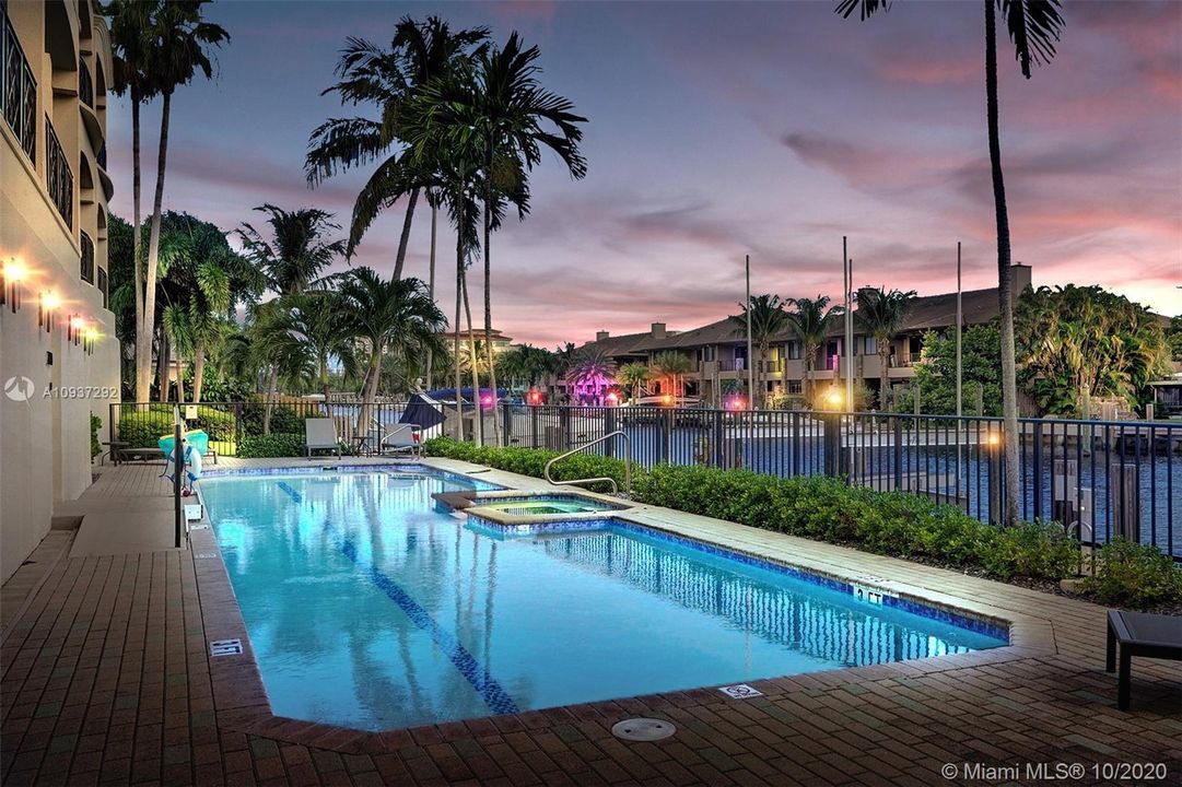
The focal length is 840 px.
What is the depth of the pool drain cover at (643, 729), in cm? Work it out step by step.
Edges: (610, 730), (676, 729)
True span ≈ 28.3 cm
Span in pixels = √((676 - 610)² + (730 - 729)²) = 66 px
Distance = focal length · true span / span in pixels = 840 · 28.3 / 66 = 360.2 cm
